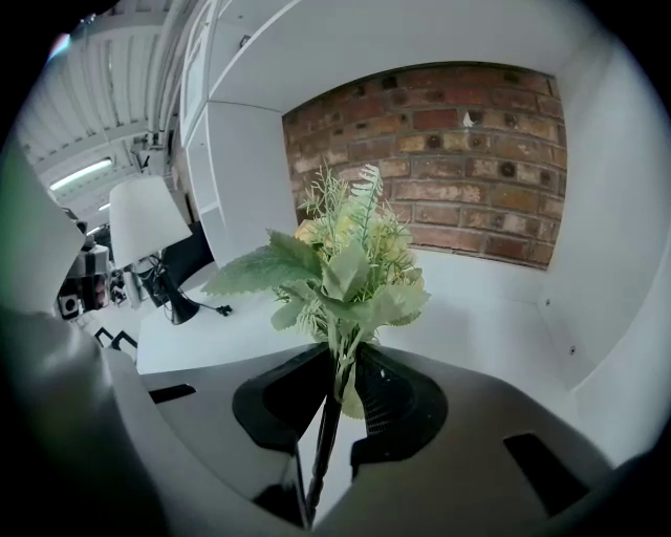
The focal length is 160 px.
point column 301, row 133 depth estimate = 43 cm.
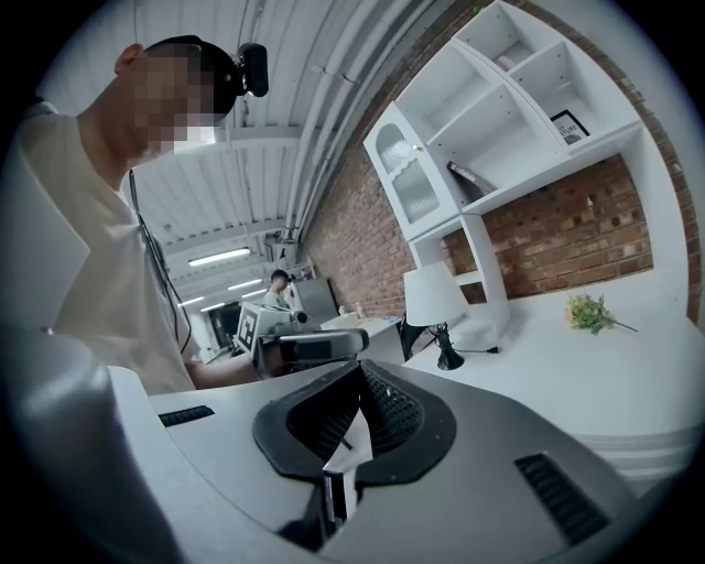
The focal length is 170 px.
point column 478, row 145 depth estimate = 54 cm.
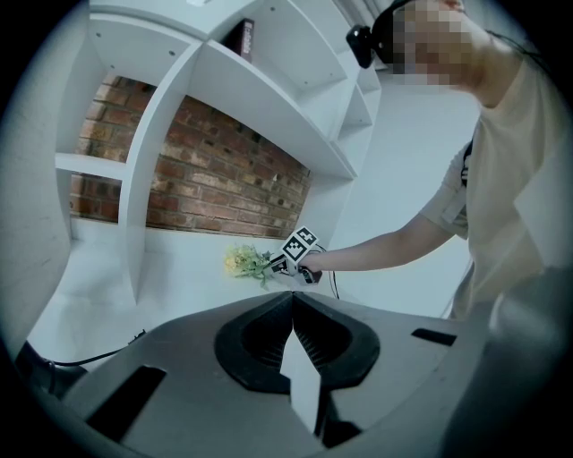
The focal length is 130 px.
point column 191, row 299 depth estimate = 26 cm.
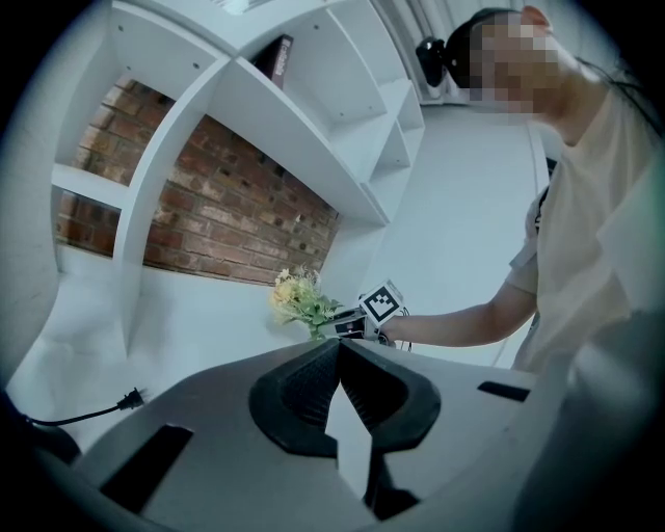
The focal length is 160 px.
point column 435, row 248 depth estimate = 80 cm.
